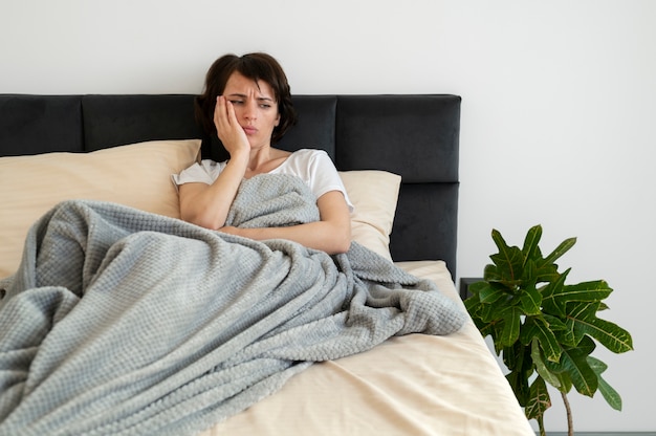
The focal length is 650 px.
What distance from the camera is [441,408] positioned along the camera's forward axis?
3.70 ft

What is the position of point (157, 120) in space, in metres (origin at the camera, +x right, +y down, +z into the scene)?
(-0.54, -0.31, 2.05)

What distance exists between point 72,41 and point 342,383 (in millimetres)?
1530

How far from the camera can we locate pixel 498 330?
1899mm

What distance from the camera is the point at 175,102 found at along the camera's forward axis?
2.06 meters

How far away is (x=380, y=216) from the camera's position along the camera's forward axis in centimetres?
195

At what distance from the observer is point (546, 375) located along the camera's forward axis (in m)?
1.77

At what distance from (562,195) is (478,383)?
120cm

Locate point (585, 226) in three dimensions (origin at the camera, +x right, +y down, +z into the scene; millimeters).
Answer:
(899, 31, 2270)

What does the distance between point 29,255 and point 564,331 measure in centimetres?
138

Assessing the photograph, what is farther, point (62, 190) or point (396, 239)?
point (396, 239)

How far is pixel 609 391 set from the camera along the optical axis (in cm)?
186

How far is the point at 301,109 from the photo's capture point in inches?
81.6

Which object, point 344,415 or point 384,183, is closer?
point 344,415

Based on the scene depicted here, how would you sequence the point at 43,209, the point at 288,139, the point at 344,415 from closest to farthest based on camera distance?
1. the point at 344,415
2. the point at 43,209
3. the point at 288,139

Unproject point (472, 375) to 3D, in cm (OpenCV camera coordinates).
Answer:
(28, 31, 127)

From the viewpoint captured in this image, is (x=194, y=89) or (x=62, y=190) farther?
(x=194, y=89)

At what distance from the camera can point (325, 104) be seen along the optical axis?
6.80ft

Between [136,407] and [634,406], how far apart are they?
2003 millimetres

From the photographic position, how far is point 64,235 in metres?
1.33

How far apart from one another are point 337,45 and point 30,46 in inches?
39.5

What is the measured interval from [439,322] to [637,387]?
134 centimetres

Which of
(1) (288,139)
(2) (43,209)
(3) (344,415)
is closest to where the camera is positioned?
(3) (344,415)
